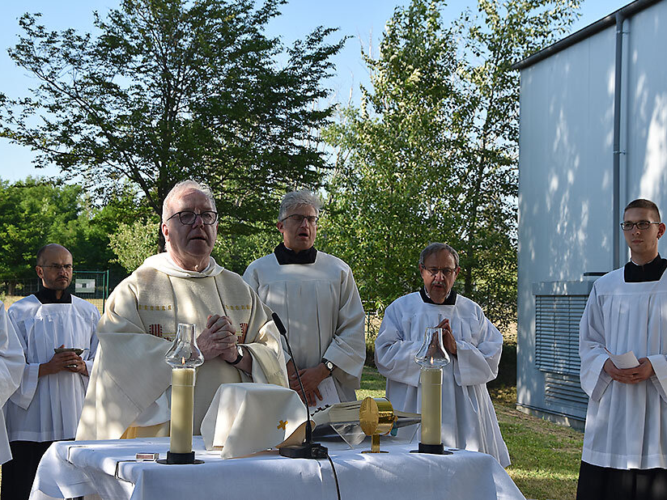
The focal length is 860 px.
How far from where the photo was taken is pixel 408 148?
59.4 ft

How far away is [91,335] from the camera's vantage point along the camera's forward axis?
7168 millimetres

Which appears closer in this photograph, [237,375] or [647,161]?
[237,375]

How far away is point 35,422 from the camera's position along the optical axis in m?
6.79

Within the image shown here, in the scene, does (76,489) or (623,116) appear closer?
(76,489)

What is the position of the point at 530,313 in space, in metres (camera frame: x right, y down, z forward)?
(3.14, 1.01, 13.86)

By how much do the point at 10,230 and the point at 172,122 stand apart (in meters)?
33.9

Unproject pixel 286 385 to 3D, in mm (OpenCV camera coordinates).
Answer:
(-232, 676, 4309)

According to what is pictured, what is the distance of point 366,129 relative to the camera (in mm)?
18453

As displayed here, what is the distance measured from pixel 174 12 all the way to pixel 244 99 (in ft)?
7.44

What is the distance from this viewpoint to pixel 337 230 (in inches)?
727

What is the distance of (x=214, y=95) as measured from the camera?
18005mm

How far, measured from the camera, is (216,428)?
3.29m

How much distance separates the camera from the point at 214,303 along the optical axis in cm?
443

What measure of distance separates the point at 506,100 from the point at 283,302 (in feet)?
48.5

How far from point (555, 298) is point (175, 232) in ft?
31.8

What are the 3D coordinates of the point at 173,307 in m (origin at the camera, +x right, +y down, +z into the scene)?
(-0.81, 0.29, 4.35)

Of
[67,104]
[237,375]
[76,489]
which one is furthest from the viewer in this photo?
[67,104]

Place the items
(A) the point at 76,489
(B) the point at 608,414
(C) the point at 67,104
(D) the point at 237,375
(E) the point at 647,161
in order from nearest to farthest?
1. (A) the point at 76,489
2. (D) the point at 237,375
3. (B) the point at 608,414
4. (E) the point at 647,161
5. (C) the point at 67,104

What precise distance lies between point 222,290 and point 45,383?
300cm

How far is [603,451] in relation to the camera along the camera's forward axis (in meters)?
6.10

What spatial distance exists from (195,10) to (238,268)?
696 inches

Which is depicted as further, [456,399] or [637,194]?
[637,194]
